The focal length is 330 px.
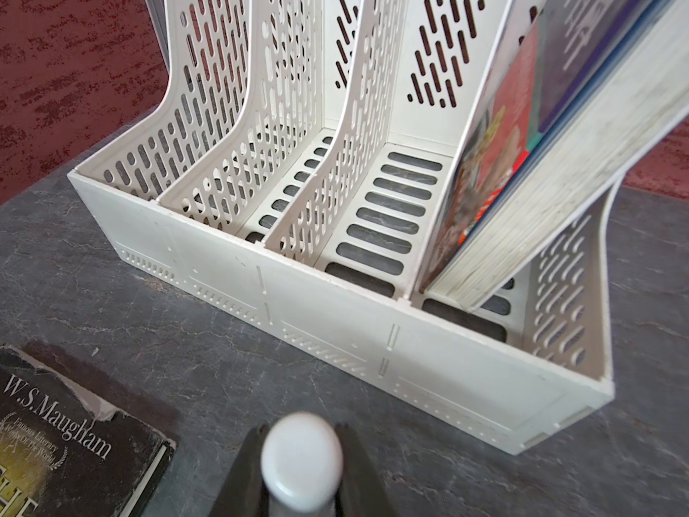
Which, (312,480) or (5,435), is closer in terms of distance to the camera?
(312,480)

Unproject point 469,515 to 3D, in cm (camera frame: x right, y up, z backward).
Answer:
(6.4, -12.7, -18.8)

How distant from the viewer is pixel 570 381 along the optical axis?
0.143 meters

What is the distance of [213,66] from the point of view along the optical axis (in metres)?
0.307

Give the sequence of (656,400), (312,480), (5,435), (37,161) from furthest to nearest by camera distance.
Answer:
(37,161), (656,400), (5,435), (312,480)

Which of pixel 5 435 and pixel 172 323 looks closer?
pixel 5 435

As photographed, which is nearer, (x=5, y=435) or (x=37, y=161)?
(x=5, y=435)

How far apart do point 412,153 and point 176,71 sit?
0.246m

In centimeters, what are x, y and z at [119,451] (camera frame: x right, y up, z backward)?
(-12.6, -10.0, -16.9)

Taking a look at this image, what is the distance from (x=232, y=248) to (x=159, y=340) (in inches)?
4.34

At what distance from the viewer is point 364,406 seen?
0.216 m

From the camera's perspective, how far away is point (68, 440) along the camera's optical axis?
0.170 metres

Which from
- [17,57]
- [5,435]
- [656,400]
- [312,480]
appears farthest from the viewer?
[17,57]

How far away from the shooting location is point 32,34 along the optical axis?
0.337 m

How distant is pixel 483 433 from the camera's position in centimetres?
20.4

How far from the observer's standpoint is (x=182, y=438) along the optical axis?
0.195 m

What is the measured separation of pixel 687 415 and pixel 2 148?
25.82 inches

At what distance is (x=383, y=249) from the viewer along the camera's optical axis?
0.958 ft

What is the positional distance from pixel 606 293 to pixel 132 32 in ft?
1.955

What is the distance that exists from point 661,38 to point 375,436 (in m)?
0.207

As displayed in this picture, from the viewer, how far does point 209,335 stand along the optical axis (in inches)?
9.35

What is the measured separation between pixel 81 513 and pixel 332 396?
14.6 centimetres

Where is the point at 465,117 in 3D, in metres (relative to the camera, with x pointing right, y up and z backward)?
(0.115, 0.129, -0.346)
